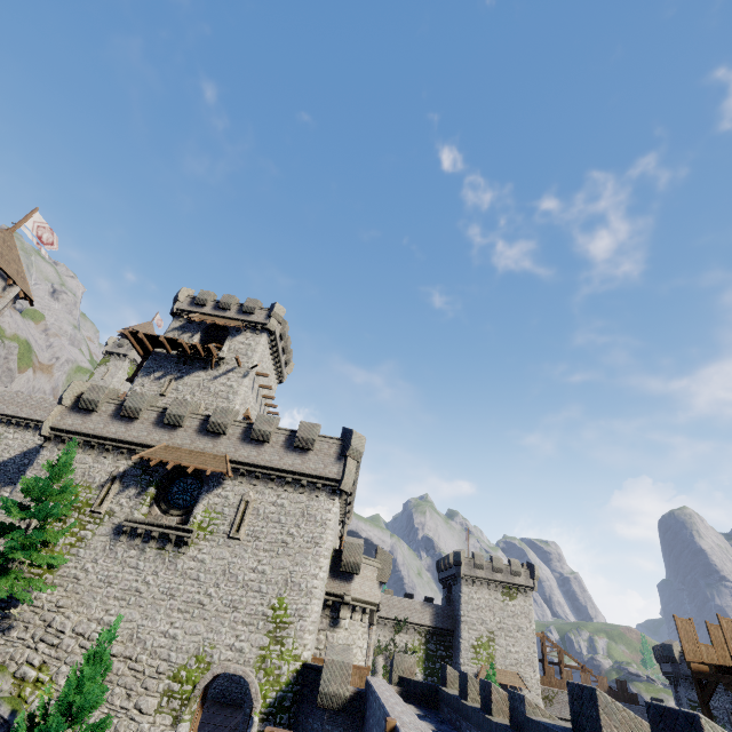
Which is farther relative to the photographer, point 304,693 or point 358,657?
point 358,657

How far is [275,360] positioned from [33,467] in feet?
73.3

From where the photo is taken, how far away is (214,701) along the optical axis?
99.4 feet

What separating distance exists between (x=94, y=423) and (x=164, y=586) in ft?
38.7

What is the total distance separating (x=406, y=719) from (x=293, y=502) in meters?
13.9

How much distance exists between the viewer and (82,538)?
2105 centimetres

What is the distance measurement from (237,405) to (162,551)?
13.8 m

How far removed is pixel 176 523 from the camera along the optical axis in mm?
22125

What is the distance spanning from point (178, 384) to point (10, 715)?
22878 millimetres

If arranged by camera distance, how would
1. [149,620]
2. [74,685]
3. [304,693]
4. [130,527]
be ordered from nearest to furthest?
[74,685], [304,693], [149,620], [130,527]

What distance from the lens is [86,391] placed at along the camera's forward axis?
25281 millimetres

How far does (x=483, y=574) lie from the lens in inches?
1959

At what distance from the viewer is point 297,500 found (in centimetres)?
2308

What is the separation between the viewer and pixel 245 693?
102ft

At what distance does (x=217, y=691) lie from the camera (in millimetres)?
31047

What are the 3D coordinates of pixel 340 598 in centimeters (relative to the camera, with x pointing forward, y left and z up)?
(2395, 168, -1523)

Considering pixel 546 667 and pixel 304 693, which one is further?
pixel 546 667

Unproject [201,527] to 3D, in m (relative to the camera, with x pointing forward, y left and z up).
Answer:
(21.80, 9.77, -9.64)

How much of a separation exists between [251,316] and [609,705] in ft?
120

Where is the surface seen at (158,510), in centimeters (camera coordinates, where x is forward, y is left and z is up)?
(2247, 1274, -888)

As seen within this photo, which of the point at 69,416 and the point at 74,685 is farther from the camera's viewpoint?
the point at 69,416

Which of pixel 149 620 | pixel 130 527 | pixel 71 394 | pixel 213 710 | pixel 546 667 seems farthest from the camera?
pixel 546 667

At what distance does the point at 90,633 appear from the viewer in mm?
18406
